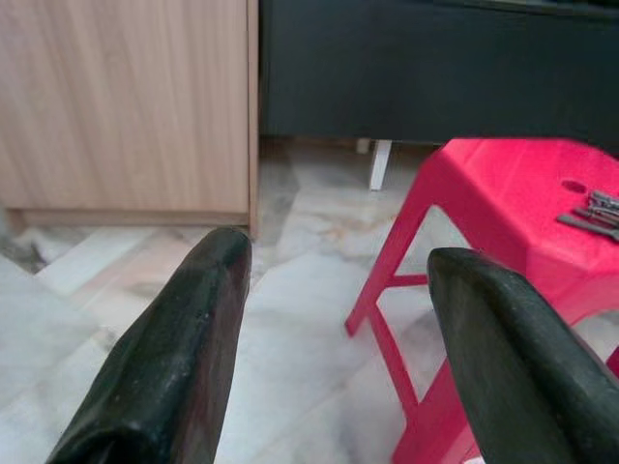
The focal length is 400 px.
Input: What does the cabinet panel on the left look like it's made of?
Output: Wood or wood-look laminate
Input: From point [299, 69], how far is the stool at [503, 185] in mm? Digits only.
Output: 613
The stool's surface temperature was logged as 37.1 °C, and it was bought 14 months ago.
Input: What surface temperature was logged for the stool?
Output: The stool's logged surface temperature was 37.1 °C.
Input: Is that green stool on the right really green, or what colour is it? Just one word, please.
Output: Red
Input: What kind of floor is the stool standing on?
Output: It stands on a pale, marble-look floor with grey and brownish veining.
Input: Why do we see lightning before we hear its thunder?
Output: Light travels through air much faster than sound does, so the flash reaches us first.
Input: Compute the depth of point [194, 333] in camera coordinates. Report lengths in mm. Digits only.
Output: 61
